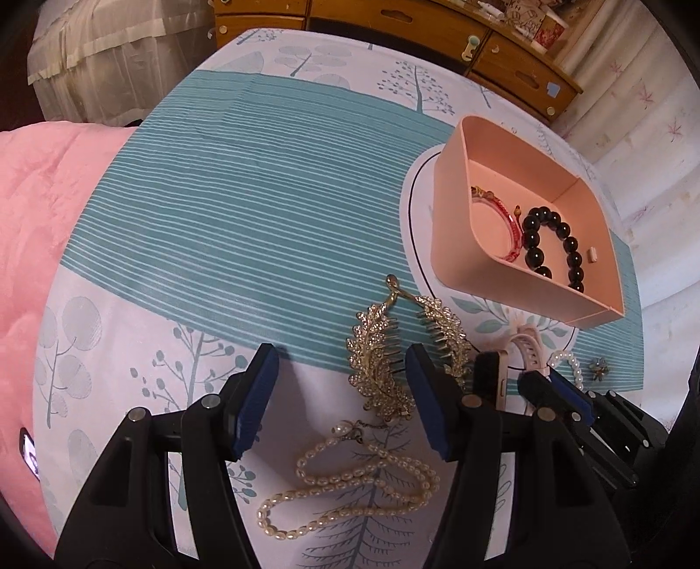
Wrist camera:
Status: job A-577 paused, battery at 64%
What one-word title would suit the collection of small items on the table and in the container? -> Jewelry
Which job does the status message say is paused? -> A-577
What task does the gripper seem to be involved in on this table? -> sorting jewelry and accessories
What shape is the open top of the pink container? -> rectangle with rounded corners
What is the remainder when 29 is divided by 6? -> The remainder is 5.
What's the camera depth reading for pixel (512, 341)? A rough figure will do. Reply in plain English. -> The camera is 0.15 meters from pixel (512, 341).
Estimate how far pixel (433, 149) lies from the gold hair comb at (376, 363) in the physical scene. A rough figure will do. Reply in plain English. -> roughly 0.17 meters
